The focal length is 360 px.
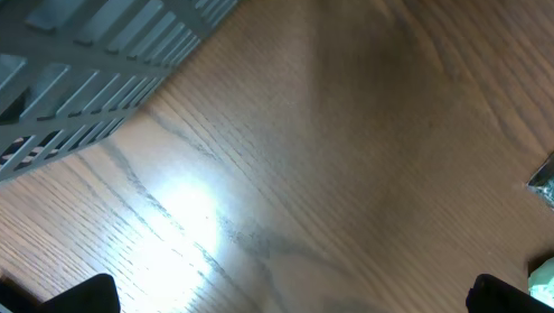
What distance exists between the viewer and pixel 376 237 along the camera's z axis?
318 mm

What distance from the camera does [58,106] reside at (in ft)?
0.464

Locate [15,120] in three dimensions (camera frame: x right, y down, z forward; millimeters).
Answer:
(-85, -12, 121)

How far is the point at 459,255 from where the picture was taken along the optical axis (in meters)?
0.320

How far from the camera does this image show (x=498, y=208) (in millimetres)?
315

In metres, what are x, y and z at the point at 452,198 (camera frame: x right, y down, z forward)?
(0.156, 0.037, 0.314)

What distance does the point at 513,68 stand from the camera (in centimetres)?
30.1

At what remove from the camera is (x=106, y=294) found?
92mm

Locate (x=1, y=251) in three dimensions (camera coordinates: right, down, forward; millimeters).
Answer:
(-237, 82, 318)

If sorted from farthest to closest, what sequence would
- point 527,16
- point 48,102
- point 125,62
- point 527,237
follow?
1. point 527,237
2. point 527,16
3. point 125,62
4. point 48,102

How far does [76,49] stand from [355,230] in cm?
26.0

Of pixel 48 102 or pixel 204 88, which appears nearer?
pixel 48 102

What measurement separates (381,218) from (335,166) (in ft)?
0.204

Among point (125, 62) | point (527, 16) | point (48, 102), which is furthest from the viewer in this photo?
point (527, 16)

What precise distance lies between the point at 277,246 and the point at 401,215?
0.113 metres

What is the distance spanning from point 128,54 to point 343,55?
19.0 cm

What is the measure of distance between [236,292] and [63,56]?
0.857 ft

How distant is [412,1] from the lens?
11.62 inches

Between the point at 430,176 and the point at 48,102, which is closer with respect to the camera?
the point at 48,102

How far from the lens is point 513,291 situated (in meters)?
0.077

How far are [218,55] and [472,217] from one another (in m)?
0.261

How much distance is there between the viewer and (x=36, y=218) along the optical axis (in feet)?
1.033
